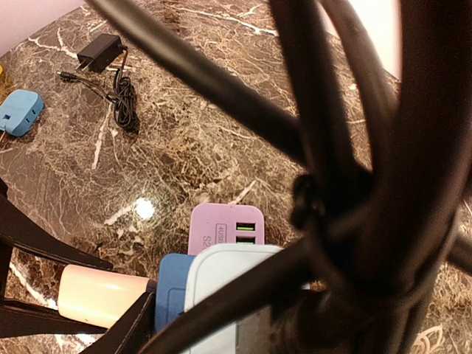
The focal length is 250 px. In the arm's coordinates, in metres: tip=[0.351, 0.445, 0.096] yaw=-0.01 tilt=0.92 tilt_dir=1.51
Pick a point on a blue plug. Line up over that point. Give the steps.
Blue plug: at (22, 107)
Spot straight below the gripper: (223, 302)
Error right in the image ≈ -0.235 m
Error up in the image ≈ 0.173 m
Image right, in the arm's axes = (cos(yaw), sin(yaw)) = (cos(-0.01), sin(-0.01)) = (1.000, -0.010)
Image up, in the arm's axes = (-sin(yaw), cos(yaw)) = (0.010, 1.000)
Move = error right * image right + error up * image up = -0.235 * (1.000, -0.010) + 0.173 * (0.010, 1.000) = (-0.233, 0.175) m
New position = tip + move = (0.351, 0.445) + (-0.233, 0.175) = (0.118, 0.620) m
Length of the move = sqrt((-0.233)^2 + 0.175^2) = 0.291 m
Lined up before moving (within 0.02 m)? 0.291 >= 0.02, so no
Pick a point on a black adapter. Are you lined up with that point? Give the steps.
Black adapter: at (99, 54)
Spot straight below the gripper: (223, 302)
Error right in the image ≈ -0.149 m
Error up in the image ≈ 0.244 m
Image right, in the arm's axes = (cos(yaw), sin(yaw)) = (cos(-0.01), sin(-0.01)) = (1.000, -0.010)
Image up, in the arm's axes = (-sin(yaw), cos(yaw)) = (0.010, 1.000)
Move = error right * image right + error up * image up = -0.149 * (1.000, -0.010) + 0.244 * (0.010, 1.000) = (-0.147, 0.245) m
New position = tip + move = (0.351, 0.445) + (-0.147, 0.245) = (0.204, 0.690) m
Length of the move = sqrt((-0.147)^2 + 0.245^2) = 0.286 m
Lined up (within 0.02 m)? 0.286 >= 0.02, so no
